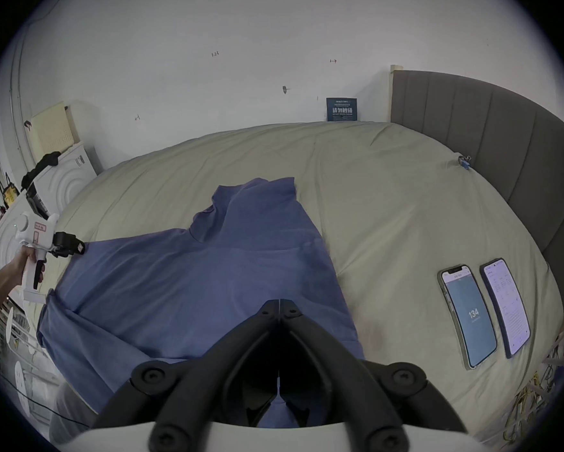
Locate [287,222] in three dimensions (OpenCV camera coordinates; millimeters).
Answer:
(8, -6, 272)

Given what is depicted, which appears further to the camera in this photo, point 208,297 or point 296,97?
point 296,97

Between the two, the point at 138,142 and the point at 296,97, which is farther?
the point at 138,142

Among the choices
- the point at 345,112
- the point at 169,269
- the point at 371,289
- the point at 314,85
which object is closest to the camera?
the point at 371,289

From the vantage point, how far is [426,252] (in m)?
0.211

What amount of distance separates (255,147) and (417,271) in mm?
555

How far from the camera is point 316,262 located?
21.7 centimetres

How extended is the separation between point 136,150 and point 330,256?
57.70 inches

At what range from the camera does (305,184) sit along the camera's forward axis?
35.9 centimetres

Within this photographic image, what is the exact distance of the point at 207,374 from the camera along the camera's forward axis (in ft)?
0.147

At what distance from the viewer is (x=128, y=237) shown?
29.6cm

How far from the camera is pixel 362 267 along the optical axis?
0.214m

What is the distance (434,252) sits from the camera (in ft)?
0.682

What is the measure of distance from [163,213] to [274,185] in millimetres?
251

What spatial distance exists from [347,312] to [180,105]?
1.225 m

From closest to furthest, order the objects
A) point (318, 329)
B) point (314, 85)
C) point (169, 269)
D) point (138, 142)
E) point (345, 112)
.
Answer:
point (318, 329)
point (169, 269)
point (314, 85)
point (345, 112)
point (138, 142)

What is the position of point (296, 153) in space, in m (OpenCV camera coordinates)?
(0.041, -0.200, 0.479)

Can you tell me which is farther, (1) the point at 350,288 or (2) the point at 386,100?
(2) the point at 386,100

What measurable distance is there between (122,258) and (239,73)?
985 mm

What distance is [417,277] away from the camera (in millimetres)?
189

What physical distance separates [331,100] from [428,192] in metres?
0.814

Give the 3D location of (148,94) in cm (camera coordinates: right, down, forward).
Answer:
(-82.3, -81.2, 72.8)

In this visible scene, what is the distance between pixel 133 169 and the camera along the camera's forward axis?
0.691m
